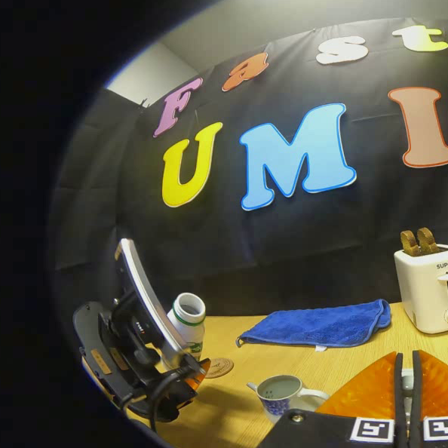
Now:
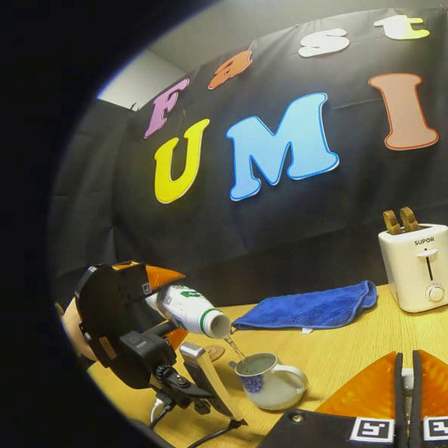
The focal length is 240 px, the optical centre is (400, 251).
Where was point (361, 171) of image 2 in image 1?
[378, 187]
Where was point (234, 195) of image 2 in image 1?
[246, 204]
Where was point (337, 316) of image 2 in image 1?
[353, 335]
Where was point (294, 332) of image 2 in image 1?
[307, 349]
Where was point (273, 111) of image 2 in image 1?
[289, 119]
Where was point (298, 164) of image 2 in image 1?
[314, 177]
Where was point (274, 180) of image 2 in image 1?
[288, 192]
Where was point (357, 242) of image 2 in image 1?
[372, 259]
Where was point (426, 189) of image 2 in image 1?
[442, 208]
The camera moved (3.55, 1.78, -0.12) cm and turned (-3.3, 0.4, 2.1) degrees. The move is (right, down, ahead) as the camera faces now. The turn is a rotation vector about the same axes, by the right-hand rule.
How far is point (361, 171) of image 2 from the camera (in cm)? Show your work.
Same point in image 1: (378, 187)
Lens distortion: too large to triangulate
Depth by eye ≈ 62.6 cm
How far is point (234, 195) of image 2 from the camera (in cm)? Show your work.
Same point in image 1: (246, 204)
Lens distortion: too large to triangulate
Depth by eye ≈ 59.7 cm
